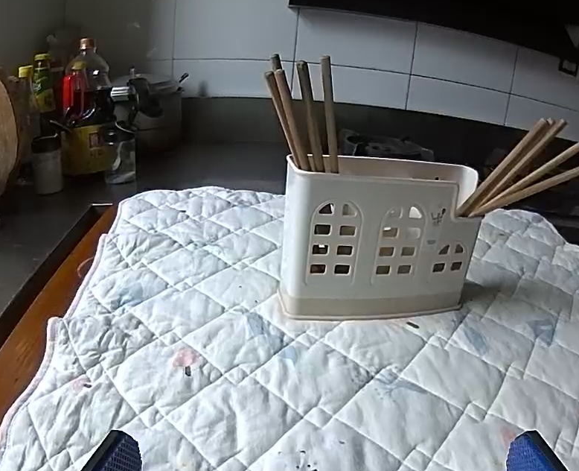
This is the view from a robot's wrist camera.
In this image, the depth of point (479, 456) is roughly 27.4 cm.
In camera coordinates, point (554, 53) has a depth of 113.6 cm.
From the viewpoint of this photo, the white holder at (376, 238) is 40.4 cm away.
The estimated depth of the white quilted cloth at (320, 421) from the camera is 30.7 cm.
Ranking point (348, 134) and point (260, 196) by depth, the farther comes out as point (348, 134).
